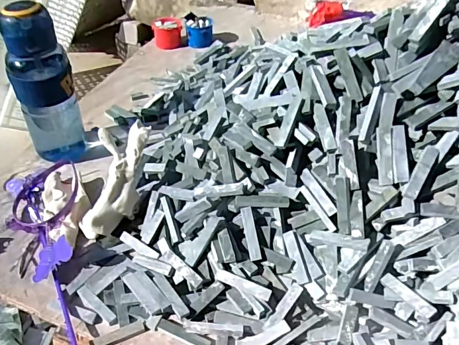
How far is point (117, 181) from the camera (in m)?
0.498
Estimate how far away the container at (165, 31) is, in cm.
90.3
